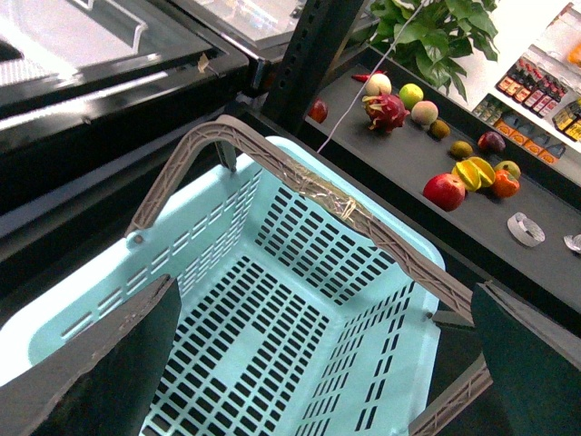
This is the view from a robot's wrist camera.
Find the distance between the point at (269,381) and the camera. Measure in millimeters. ~474 mm
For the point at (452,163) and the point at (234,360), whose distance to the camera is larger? The point at (452,163)
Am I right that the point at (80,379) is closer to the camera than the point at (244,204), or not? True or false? True
